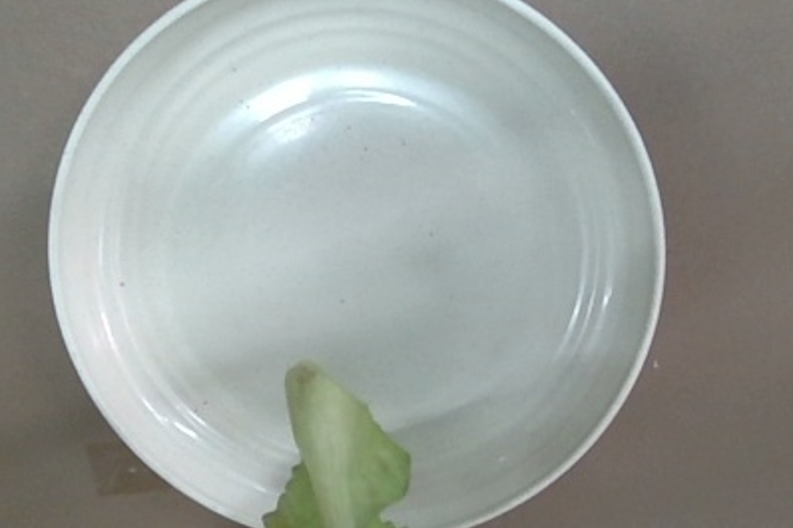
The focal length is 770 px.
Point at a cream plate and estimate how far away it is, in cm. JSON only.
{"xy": [349, 164], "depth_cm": 26.0}
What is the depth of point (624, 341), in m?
0.265
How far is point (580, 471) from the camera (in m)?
0.305
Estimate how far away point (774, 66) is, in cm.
25.6
